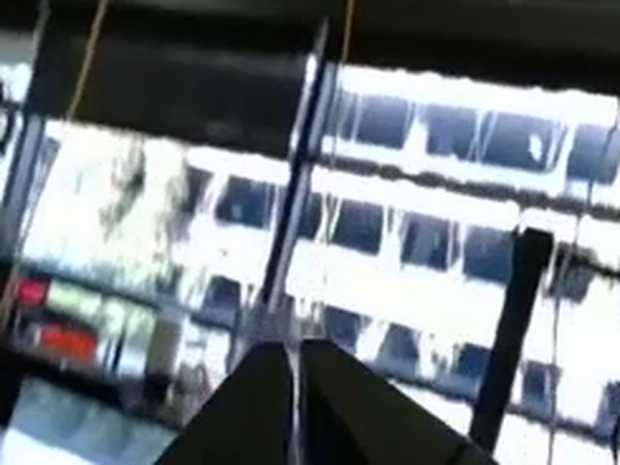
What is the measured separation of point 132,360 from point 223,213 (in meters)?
1.320

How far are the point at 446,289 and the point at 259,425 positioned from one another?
3446mm

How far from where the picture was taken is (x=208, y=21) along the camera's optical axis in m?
3.813

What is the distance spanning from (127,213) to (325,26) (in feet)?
4.147

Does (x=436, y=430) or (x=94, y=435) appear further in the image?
(x=94, y=435)

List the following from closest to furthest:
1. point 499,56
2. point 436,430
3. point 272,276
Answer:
point 436,430
point 499,56
point 272,276

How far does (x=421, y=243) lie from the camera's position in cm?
351.7

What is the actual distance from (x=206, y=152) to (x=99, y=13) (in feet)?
2.993

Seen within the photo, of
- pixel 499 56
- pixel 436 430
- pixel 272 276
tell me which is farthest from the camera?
pixel 272 276

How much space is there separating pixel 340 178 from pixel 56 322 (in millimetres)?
1458

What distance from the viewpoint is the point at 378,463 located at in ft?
0.234

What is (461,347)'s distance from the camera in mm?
3437

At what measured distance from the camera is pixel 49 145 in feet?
13.082

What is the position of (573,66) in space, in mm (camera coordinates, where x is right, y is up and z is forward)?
(1007, 644, 3320)

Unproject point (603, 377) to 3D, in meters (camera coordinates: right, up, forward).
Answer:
(1.003, -0.505, 2.977)

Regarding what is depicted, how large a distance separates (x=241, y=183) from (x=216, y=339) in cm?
72.4

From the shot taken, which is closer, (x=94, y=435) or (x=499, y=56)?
(x=499, y=56)

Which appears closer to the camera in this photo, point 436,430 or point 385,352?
point 436,430

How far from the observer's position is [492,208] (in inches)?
135.22

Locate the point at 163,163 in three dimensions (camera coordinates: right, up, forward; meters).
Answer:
(-0.705, 0.330, 3.841)

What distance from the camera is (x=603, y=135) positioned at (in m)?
3.304

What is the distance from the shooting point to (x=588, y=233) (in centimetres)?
330.1

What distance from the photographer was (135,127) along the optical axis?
12.756 ft
